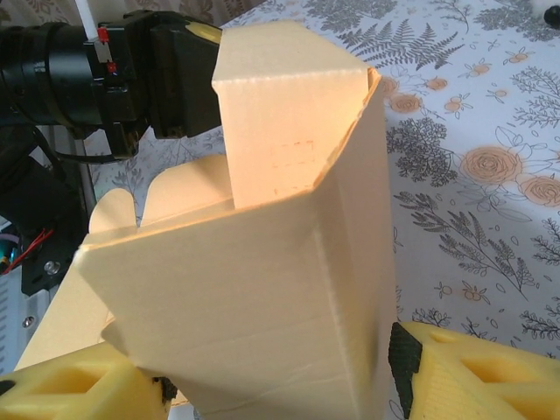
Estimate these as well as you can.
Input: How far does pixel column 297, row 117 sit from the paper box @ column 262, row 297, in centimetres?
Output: approx 5 cm
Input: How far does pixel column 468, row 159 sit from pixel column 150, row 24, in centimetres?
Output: approx 25 cm
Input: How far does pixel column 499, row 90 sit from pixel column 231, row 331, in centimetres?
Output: approx 35 cm
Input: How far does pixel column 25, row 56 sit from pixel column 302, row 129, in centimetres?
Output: approx 19 cm
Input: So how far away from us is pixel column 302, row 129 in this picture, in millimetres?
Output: About 87 mm.
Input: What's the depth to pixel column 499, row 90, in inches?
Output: Looks like 12 in.
